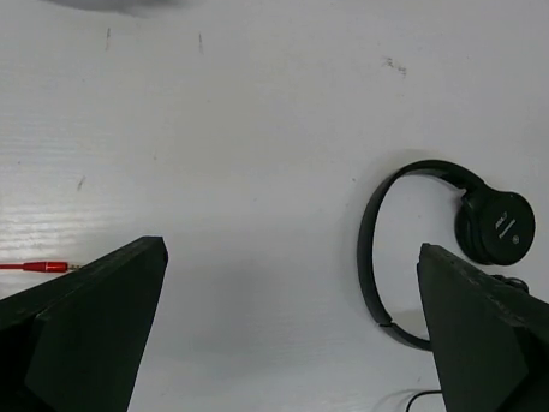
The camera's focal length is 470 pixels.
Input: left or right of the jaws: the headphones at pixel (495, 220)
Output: Right
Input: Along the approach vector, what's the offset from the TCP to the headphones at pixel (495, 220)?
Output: 16.3 centimeters
